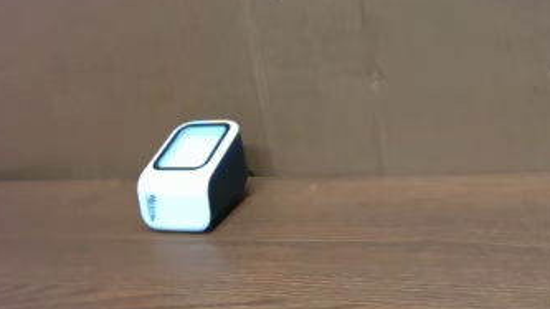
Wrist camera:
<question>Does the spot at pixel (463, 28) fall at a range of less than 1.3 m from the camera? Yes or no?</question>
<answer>Yes</answer>
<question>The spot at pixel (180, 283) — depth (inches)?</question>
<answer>~19.8 in</answer>
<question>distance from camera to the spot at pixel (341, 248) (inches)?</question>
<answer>~19.8 in</answer>
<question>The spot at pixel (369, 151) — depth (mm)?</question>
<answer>~650 mm</answer>
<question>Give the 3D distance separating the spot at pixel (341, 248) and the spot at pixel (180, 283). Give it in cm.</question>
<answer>~15.1 cm</answer>
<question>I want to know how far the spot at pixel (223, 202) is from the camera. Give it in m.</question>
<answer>~0.610 m</answer>
